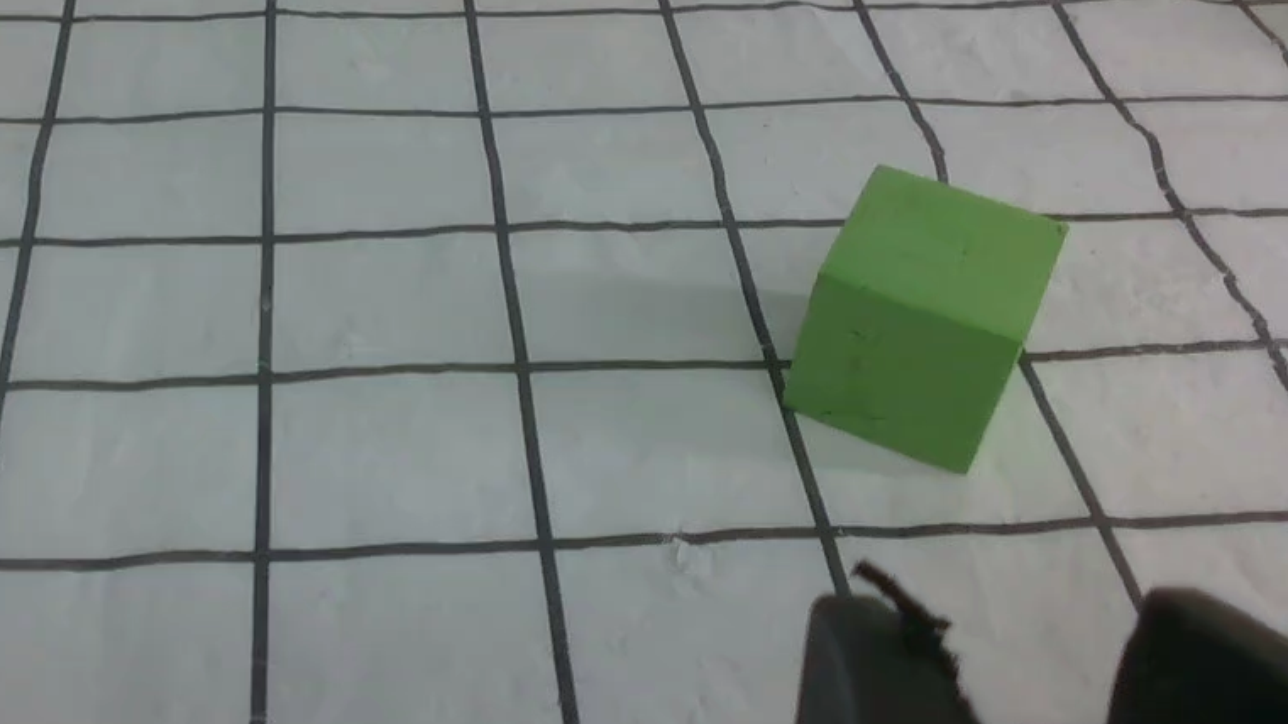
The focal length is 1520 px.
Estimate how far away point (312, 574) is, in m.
0.279
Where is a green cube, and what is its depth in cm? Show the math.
Position in the image: (923, 318)
Opposite edges: (872, 442), (965, 189)
Size in pixels = √((965 − 872)² + (442 − 189)²) = 270 px
True size ≈ 5.2 cm
Depth = focal length × true size ÷ size in pixels = 1520 × 5.2 ÷ 270 = 29.3 cm
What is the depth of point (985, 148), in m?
0.379
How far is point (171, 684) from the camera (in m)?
0.260
